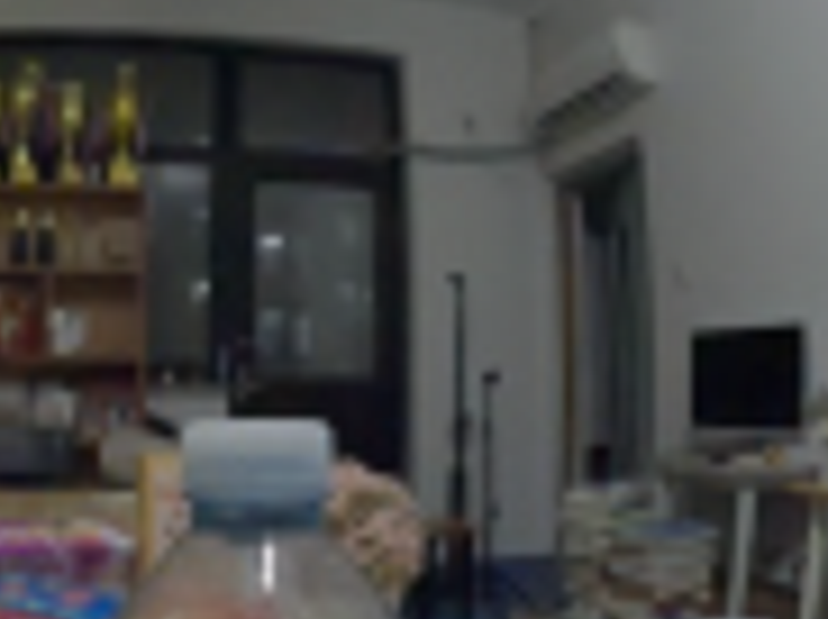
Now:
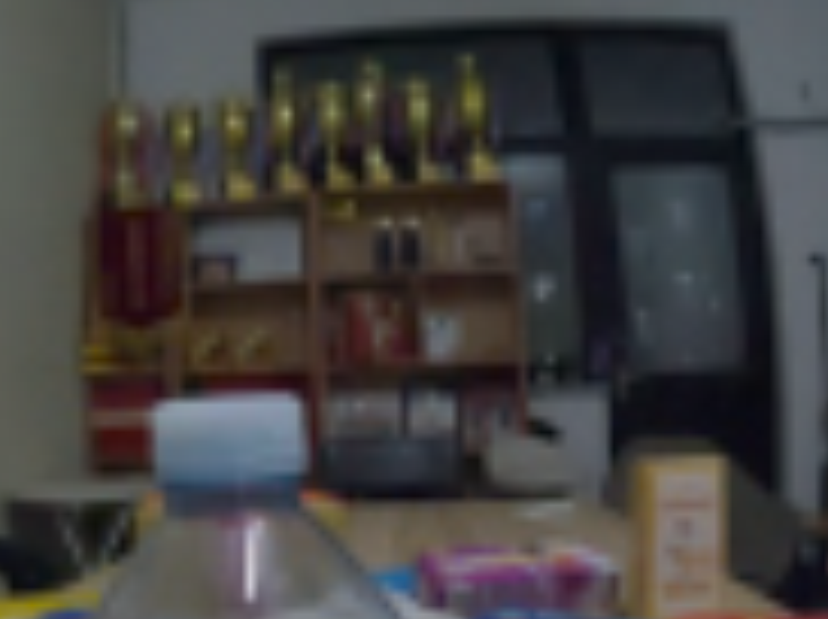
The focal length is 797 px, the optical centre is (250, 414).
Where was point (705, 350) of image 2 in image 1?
[333, 359]
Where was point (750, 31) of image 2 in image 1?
[421, 64]
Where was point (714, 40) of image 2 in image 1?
[382, 69]
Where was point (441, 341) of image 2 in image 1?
[66, 337]
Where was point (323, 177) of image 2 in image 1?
out of view
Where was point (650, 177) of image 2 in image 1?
[295, 193]
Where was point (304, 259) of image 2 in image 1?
out of view
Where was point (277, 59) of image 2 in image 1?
out of view
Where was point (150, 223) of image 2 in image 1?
out of view
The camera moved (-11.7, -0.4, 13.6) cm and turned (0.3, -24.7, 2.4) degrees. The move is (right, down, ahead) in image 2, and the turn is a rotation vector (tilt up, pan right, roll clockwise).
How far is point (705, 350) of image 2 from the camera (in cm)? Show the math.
Match in image 1: (333, 359)
Lens distortion: too large to triangulate
Depth ≈ 319.3 cm
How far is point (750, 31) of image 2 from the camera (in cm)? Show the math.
Match in image 1: (421, 64)
Lens distortion: too large to triangulate
Depth ≈ 297.2 cm
